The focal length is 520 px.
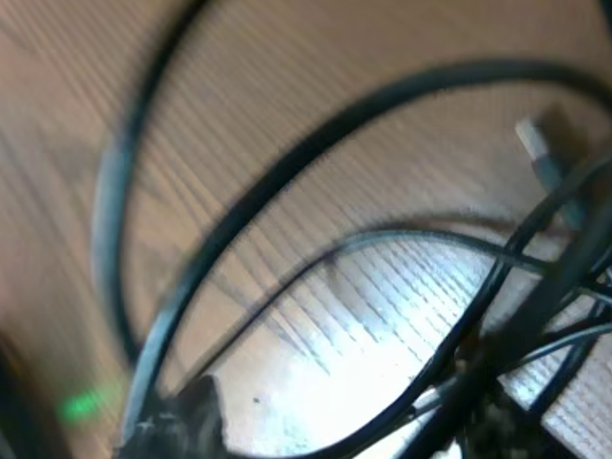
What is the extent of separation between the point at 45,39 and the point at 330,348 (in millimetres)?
255

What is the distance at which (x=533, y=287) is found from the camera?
164mm

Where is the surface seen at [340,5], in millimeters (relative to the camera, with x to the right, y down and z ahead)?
(13, -86, 200)

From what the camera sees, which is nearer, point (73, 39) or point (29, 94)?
point (73, 39)

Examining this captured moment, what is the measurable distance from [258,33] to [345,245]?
0.324ft

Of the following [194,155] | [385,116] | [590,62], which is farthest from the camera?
[194,155]

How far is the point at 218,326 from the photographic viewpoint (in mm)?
248

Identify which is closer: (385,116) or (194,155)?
(385,116)

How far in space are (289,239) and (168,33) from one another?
121 millimetres

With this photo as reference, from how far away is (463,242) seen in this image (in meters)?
0.18

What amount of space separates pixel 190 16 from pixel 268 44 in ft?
0.17

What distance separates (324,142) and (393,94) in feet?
0.11

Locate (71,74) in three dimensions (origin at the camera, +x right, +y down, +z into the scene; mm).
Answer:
(-134, -89, 305)

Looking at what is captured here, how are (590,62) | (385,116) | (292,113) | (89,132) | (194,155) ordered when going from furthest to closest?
1. (89,132)
2. (194,155)
3. (292,113)
4. (385,116)
5. (590,62)

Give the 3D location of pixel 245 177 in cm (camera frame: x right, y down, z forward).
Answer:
(-2.6, -2.3, 23.3)

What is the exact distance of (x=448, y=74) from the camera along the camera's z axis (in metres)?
0.18

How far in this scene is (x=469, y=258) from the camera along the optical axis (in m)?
0.18

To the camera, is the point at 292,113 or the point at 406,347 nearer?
the point at 406,347

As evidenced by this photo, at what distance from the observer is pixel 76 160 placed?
0.31m

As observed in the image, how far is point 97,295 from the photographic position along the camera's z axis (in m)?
0.30

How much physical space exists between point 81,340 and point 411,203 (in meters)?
0.23

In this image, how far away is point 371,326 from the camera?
20.0 centimetres

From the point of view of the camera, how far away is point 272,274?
227 millimetres
